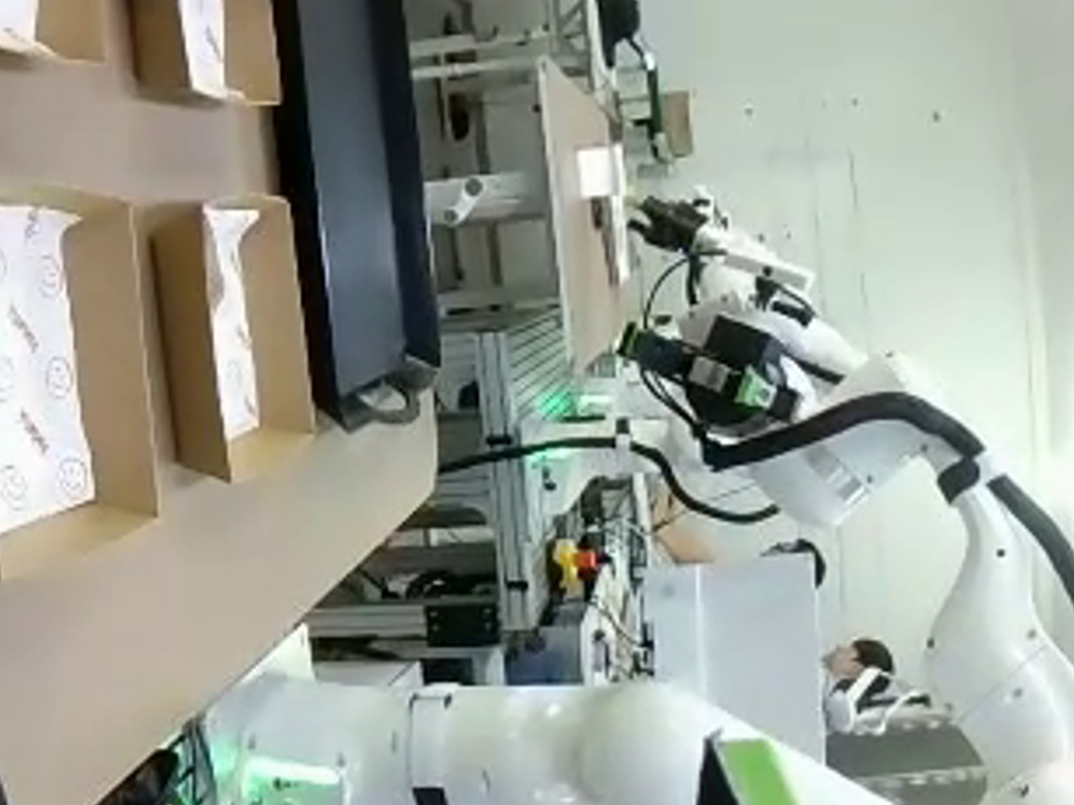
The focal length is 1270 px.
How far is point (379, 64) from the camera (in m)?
1.04
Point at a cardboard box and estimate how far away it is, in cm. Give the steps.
Pixel: (99, 243)
Endpoints: (17, 185), (50, 565)
Size in the image = sqrt((50 - 17)^2 + (565 - 185)^2) = 381 px
Physical size ≈ 15.3 cm
Depth = focal length * physical size / size in the image = 1270 * 15.3 / 381 = 51.0 cm
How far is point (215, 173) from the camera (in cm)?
71.2
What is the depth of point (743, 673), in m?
2.45
